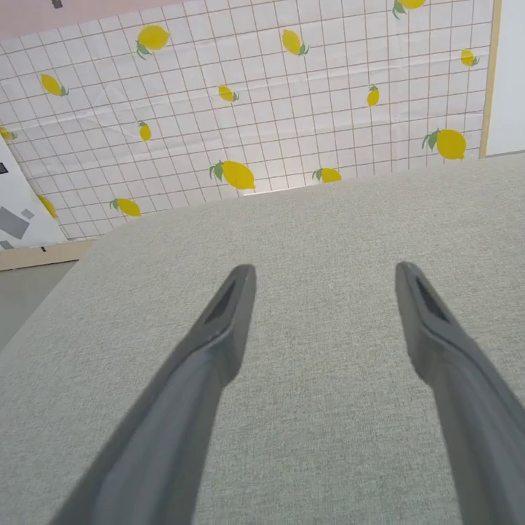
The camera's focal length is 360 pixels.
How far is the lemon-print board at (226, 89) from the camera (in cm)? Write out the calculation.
Actual size ~ 124.2 cm
Edge pixels: (2, 135), (491, 37)
Size in the image = sqrt((491 - 2)**2 + (135 - 37)**2) = 499 px
Depth = focal length * actual size / size in the image = 360 * 124.2 / 499 = 89.6 cm
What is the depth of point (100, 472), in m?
0.051
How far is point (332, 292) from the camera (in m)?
0.289
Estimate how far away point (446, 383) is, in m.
0.075
